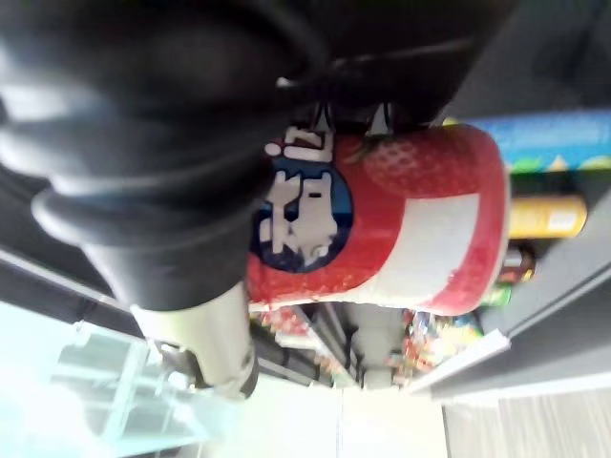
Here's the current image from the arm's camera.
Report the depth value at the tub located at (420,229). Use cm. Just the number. 8.3
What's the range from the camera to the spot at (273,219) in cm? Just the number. 8.2
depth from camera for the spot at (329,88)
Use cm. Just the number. 8.5
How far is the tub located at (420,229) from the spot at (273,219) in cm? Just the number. 4.2
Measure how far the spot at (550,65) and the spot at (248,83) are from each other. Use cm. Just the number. 47.1
